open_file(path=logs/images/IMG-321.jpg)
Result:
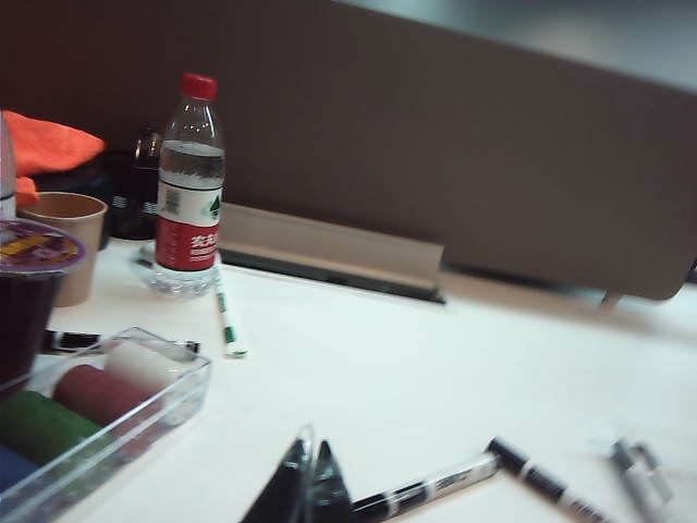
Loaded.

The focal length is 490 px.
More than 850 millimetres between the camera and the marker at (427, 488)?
no
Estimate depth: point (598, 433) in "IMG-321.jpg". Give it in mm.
Its depth is about 478 millimetres.
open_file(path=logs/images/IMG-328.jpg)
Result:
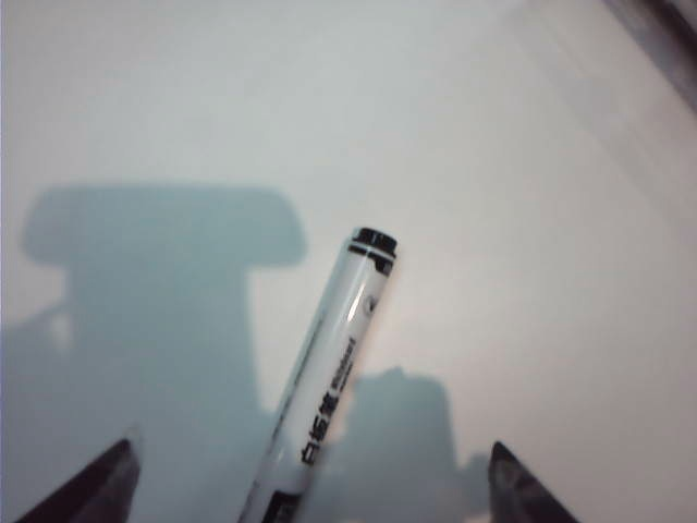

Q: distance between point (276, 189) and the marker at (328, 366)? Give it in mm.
I'd say 60 millimetres.
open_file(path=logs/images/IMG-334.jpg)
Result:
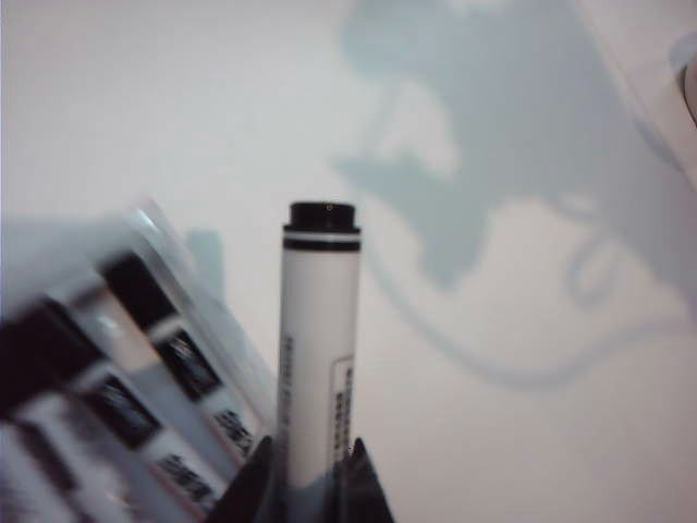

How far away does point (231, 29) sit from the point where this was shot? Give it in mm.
Maybe 244 millimetres.
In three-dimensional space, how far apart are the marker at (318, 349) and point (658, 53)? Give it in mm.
Best guess: 407 millimetres.
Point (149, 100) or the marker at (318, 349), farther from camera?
Looks like point (149, 100).
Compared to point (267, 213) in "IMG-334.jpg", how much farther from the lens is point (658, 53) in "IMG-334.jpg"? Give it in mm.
143 millimetres, approximately.
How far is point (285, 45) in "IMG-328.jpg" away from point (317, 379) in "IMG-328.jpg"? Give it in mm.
Looks like 110 millimetres.
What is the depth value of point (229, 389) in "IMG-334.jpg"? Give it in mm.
The depth is 191 millimetres.
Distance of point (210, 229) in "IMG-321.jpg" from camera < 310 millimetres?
no
